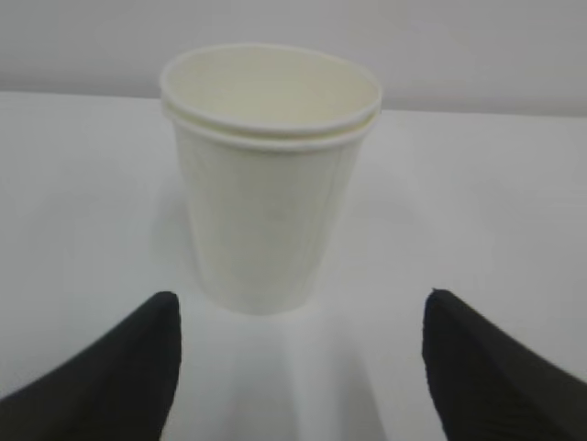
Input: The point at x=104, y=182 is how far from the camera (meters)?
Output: It's about 0.239 m away.
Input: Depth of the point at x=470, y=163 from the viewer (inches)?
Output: About 11.7 in.
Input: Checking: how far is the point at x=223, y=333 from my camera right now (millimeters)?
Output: 168 mm.
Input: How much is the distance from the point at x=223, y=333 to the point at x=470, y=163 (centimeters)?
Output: Best guess: 20.6 cm.
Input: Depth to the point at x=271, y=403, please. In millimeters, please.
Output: Estimated at 147 mm.
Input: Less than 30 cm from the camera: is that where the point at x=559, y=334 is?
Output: yes
